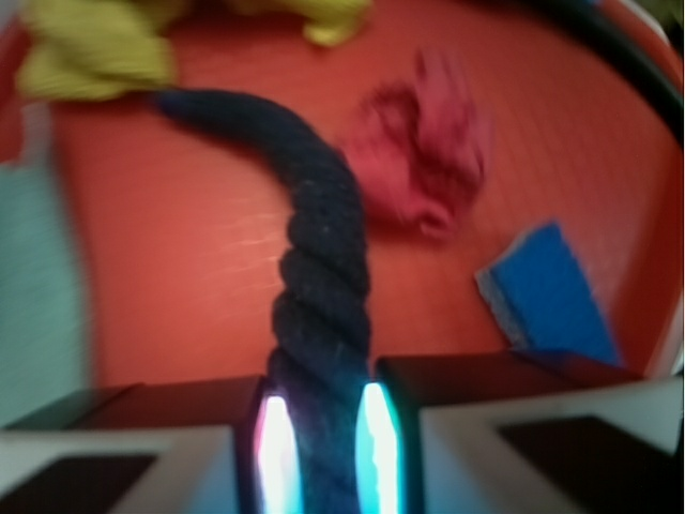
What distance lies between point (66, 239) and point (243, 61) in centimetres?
9.7

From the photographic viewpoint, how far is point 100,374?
5.06 inches

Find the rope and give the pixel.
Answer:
(321, 247)

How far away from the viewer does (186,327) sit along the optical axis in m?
0.131

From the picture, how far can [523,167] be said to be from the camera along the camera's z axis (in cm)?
13.7

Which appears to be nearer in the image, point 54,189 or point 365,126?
point 365,126

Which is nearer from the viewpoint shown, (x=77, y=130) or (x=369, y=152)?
(x=369, y=152)

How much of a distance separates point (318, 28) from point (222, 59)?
0.133ft

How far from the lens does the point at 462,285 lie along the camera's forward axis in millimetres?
133

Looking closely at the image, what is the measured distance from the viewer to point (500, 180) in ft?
0.446

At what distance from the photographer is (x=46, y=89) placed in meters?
0.123

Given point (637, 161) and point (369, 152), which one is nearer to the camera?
point (369, 152)

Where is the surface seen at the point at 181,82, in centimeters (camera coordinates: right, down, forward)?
(-5.8, -7.2, 13.8)

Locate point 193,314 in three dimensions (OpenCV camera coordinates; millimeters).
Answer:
(-49, 19, 131)

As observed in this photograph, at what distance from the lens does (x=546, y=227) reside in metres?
0.117

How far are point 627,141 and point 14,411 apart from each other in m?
0.272

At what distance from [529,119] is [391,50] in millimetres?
63

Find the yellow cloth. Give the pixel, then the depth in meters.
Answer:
(95, 48), 0.115 meters

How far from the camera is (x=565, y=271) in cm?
11.4
